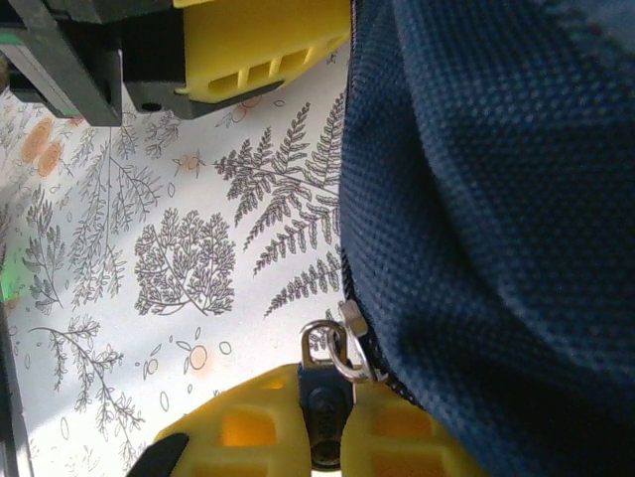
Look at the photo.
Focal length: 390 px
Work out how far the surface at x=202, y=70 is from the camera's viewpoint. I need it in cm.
10.4

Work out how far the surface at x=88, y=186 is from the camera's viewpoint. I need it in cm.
23.8

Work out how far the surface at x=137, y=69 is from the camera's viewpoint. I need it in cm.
10.0

